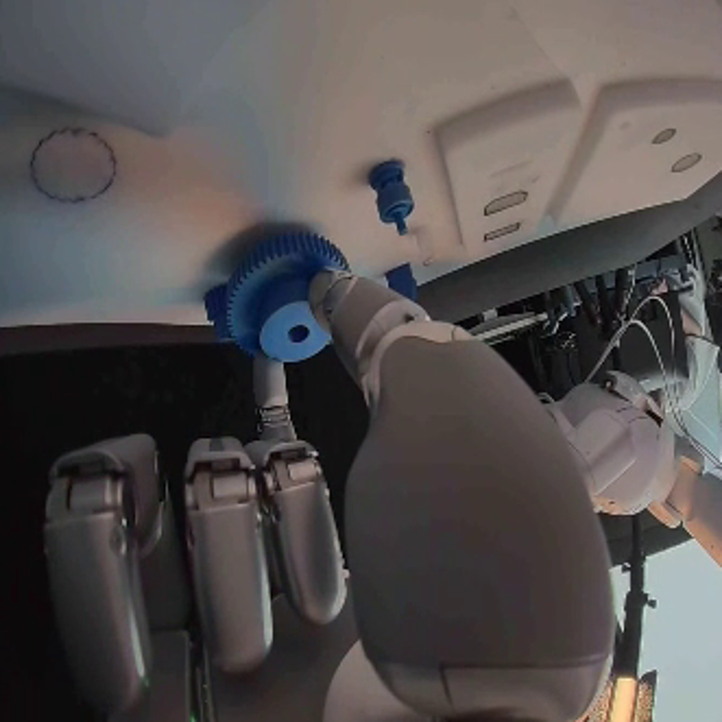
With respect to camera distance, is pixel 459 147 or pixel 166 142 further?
pixel 459 147

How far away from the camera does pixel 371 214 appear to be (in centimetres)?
13.6

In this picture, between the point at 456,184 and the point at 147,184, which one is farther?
the point at 456,184

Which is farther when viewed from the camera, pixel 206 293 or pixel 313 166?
pixel 206 293

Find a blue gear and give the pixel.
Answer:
(280,295)

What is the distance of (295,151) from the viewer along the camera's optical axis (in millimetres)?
85

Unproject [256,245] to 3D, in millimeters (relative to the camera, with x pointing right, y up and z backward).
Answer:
(-46, 42, -125)

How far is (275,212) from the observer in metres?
0.110

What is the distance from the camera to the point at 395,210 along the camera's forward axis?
0.347ft

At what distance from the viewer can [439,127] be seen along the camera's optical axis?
0.090 meters

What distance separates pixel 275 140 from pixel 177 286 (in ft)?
0.271

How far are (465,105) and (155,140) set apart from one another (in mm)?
91

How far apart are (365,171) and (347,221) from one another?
0.102 ft

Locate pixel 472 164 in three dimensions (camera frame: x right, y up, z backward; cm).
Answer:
(4.2, 6.1, -10.1)

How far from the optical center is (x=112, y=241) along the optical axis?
0.256ft

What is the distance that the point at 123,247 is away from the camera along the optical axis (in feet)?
0.275

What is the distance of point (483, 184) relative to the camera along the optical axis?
0.375 ft
